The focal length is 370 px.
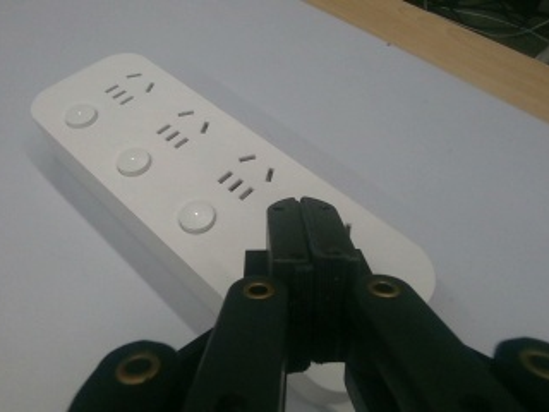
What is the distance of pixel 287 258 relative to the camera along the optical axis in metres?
0.07

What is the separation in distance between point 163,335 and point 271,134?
0.12 m

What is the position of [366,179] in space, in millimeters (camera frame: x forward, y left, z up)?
(205, -50, 14)

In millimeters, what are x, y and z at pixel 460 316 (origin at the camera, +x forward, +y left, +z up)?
(166, -81, -49)

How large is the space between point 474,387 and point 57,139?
0.18 m

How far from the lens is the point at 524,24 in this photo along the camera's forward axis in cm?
156.2

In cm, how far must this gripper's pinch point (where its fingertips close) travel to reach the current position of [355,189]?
9.8

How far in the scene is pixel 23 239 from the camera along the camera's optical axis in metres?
0.17

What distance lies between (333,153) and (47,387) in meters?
0.17

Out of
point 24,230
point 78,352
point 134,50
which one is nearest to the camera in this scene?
point 78,352

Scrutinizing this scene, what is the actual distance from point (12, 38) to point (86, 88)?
132 mm

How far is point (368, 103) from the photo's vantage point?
0.24 meters

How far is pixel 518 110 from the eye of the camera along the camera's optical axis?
0.24 metres

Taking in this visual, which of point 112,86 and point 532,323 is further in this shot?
point 112,86

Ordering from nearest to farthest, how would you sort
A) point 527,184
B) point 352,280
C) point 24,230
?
point 352,280 < point 24,230 < point 527,184

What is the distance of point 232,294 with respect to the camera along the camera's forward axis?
0.07 m

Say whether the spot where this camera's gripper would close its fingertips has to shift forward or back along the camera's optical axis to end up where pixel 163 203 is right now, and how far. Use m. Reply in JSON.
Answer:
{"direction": "forward", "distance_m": 0.039}

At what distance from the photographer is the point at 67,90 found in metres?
0.19

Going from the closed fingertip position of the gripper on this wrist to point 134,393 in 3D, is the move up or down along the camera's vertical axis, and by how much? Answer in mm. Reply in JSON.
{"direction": "down", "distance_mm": 19}

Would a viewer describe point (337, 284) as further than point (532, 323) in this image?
No

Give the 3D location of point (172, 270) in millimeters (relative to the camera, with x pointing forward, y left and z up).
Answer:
(163, 45, -28)

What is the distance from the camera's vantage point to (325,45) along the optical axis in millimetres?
272

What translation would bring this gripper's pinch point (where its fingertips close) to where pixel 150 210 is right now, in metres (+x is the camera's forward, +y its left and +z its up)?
(0.037, 0.055, 0.005)

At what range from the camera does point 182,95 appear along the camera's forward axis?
188 mm

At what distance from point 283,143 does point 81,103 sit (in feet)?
0.35

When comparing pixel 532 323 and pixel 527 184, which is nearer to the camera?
pixel 532 323

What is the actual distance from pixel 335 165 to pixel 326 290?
0.464ft
